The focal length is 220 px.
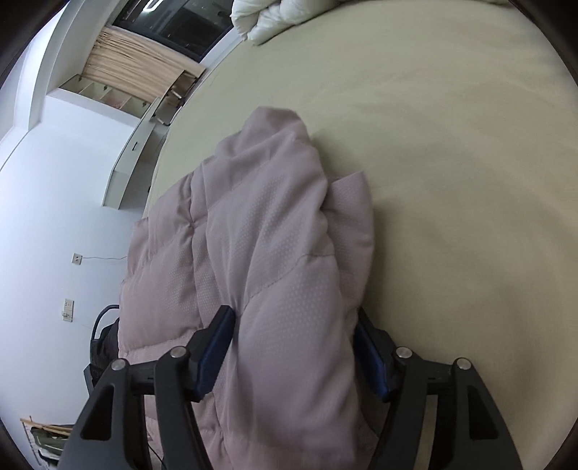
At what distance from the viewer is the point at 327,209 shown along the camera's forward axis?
0.102 m

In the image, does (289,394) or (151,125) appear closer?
(289,394)

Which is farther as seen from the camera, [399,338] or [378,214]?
[378,214]

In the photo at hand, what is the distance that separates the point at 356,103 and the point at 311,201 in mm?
141

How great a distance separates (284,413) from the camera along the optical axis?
0.217 ft

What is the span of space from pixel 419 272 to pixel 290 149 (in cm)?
9.7

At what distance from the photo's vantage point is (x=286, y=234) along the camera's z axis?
0.297 feet

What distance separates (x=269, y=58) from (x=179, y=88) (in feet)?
8.499

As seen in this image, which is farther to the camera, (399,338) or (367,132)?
(367,132)

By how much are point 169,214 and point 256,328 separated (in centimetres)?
13.6

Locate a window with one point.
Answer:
(188, 25)

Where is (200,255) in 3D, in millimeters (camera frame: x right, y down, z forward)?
(-61, 4, 141)

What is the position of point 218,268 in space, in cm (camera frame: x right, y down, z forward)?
(-4.2, 1.1, 12.5)

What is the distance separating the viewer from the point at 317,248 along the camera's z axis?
0.083 m

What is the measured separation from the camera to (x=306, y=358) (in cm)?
6.8

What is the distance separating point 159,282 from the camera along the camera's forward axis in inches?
5.84

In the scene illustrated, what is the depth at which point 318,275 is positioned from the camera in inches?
3.06

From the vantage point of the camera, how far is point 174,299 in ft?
0.445
